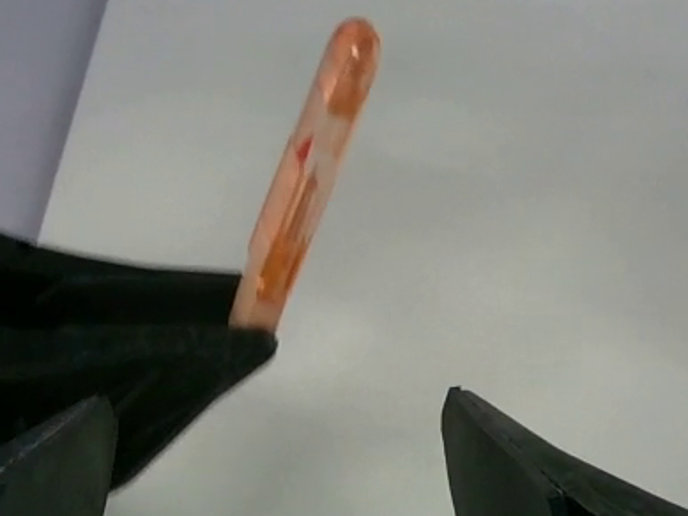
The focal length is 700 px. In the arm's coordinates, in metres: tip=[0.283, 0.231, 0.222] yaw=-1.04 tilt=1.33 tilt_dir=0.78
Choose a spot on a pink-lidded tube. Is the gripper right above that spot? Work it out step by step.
Pink-lidded tube: pixel (301, 189)
Spot straight below the gripper: (638, 481)
Error right in the picture: about -0.011 m
Error up in the picture: about 0.067 m
Picture right, in the arm's axes = (cos(yaw), sin(yaw)) = (cos(-1.04), sin(-1.04)) = (0.506, -0.862)
Picture up, in the arm's axes = (-sin(yaw), cos(yaw)) = (0.862, 0.506)
Move = error right * picture right + error up * picture up = -0.011 * (0.506, -0.862) + 0.067 * (0.862, 0.506) = (0.052, 0.043) m
Target = tip + move = (0.283, 0.231) + (0.052, 0.043) = (0.335, 0.274) m
Distance to move = sqrt(0.052^2 + 0.043^2) = 0.067 m
Lined up (within 0.02 m)? 0.067 >= 0.02, so no
